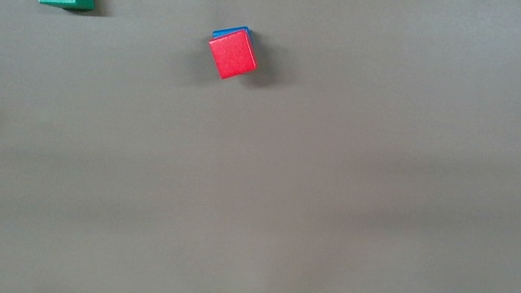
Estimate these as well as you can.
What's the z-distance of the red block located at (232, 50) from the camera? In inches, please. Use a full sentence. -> The camera sees the red block located at (232, 50) at a depth of 17.8 inches.
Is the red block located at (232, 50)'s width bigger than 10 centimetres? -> No.
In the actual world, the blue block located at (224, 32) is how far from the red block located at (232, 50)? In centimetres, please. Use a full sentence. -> Between the blue block located at (224, 32) and the red block located at (232, 50), the distance is 5.8 centimetres.
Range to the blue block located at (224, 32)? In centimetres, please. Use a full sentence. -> The distance between the lens and the blue block located at (224, 32) is 48.9 centimetres.
